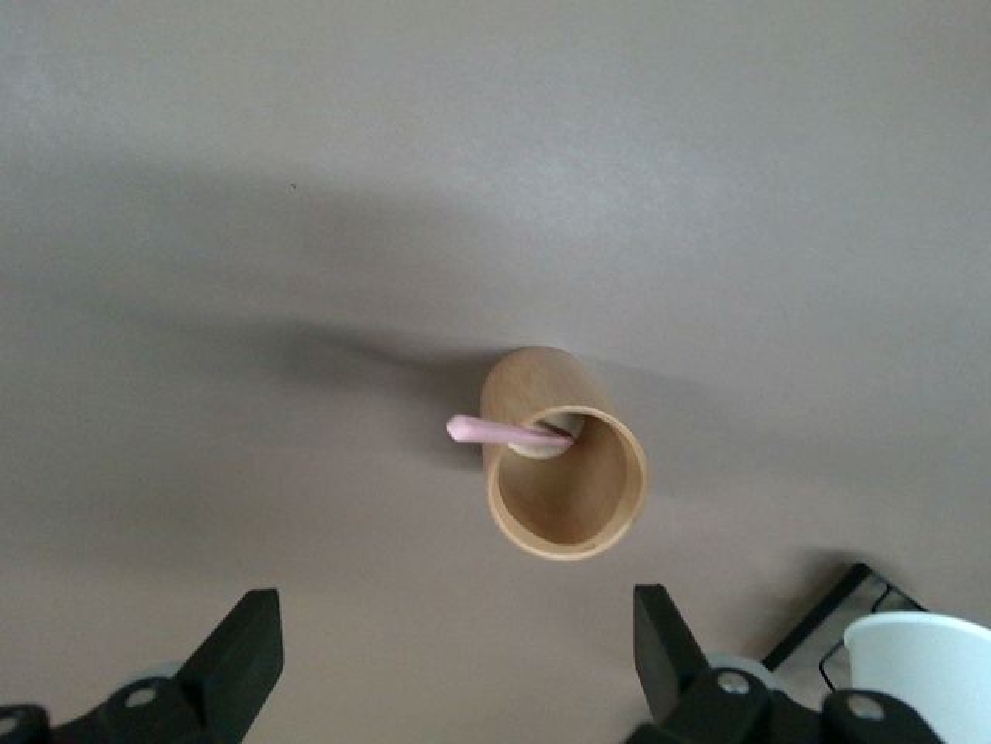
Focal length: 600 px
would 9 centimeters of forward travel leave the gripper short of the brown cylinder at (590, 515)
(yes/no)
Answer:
yes
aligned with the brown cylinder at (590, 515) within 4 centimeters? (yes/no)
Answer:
no
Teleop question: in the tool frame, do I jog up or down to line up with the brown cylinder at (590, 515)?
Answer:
down
